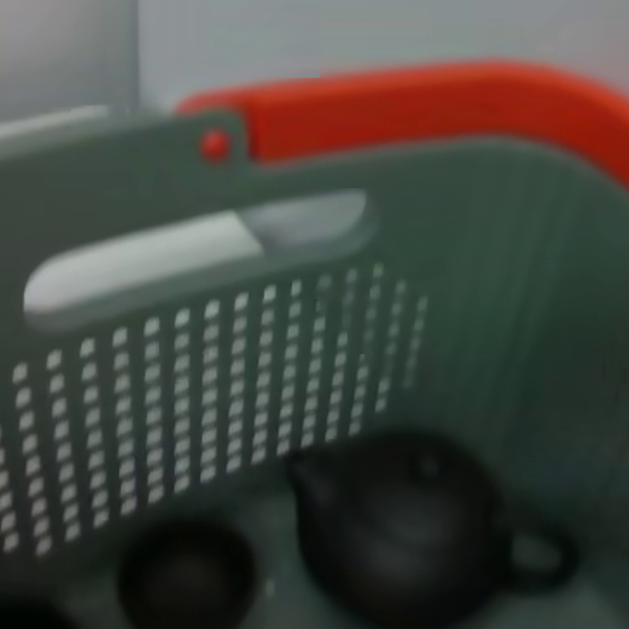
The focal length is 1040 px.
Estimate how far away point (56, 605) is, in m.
0.373
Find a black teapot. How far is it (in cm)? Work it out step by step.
Location: (405, 533)
Edges: (411, 433), (456, 623)
Size in the image = √((456 - 411)² + (623 - 433)²) = 195 px
Actual size ≈ 7.3 cm
Depth = focal length · actual size / size in the image = 1040 · 7.3 / 195 = 38.9 cm
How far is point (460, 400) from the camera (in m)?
0.436
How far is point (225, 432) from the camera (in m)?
0.386
